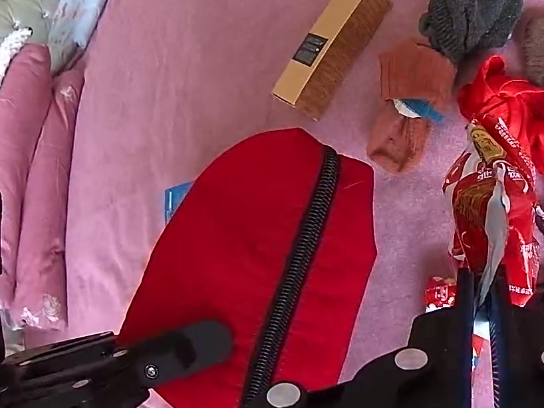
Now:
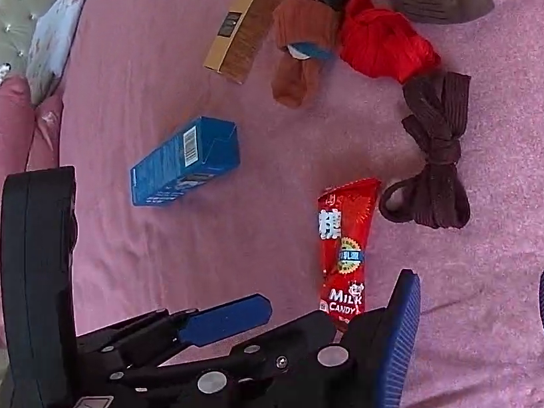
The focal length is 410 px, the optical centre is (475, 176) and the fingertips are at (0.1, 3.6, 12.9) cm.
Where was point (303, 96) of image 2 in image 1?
[406, 161]
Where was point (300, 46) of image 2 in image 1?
[413, 104]
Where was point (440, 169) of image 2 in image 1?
out of view
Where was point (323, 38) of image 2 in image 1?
[439, 98]
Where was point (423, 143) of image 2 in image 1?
out of view
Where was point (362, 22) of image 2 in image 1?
[504, 96]
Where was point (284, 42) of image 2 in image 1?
[393, 94]
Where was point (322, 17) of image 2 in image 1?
[440, 72]
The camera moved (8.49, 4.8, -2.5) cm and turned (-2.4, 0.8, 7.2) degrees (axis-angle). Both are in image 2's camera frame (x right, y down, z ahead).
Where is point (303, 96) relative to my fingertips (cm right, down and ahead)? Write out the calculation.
Match in image 1: (406, 161)
Lens distortion: too large to triangulate
Depth by eye ≈ 30.1 cm
Right of the camera ≈ -13.7 cm
Down from the camera ≈ -6.3 cm
From the fingertips = (right, down, depth) - fingertips = (-13.7, -6.3, 30.1) - (0.1, 3.6, 12.9) = (-13.8, -9.9, 17.2) cm
Between the fingers? no
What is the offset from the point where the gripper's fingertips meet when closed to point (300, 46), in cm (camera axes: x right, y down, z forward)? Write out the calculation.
Match in image 1: (413, 104)
Lens distortion: too large to triangulate
Depth by eye ≈ 28.9 cm
Right of the camera ≈ -13.7 cm
Down from the camera ≈ -10.1 cm
From the fingertips = (right, down, depth) - fingertips = (-13.7, -10.1, 28.9) - (0.1, 3.6, 12.9) = (-13.8, -13.7, 16.0) cm
Between the fingers? no
